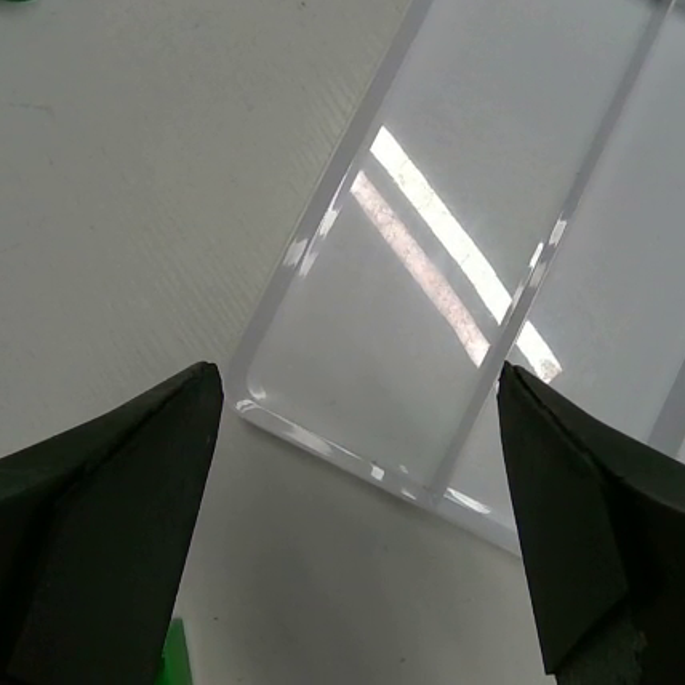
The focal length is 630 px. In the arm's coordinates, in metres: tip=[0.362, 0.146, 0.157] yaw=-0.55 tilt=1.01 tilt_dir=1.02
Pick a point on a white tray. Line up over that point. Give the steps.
White tray: pixel (610, 176)
Going straight down, the gripper lands at: (371, 384)
Offset right in the picture ≈ 0.112 m
Offset up in the picture ≈ 0.098 m
Picture right, in the arm's axes = (cos(yaw), sin(yaw)) = (cos(-0.55), sin(-0.55)) = (0.853, -0.523)
Picture up, in the arm's axes = (-sin(yaw), cos(yaw)) = (0.523, 0.853)
Move = offset right · picture right + offset up · picture up = 0.112 · (0.853, -0.523) + 0.098 · (0.523, 0.853) = (0.147, 0.025) m
New position = tip + move = (0.362, 0.146) + (0.147, 0.025) = (0.509, 0.171) m
Distance to move = √(0.147² + 0.025²) = 0.149 m
Lined up before moving (within 0.02 m)? 0.149 ≥ 0.02, so no
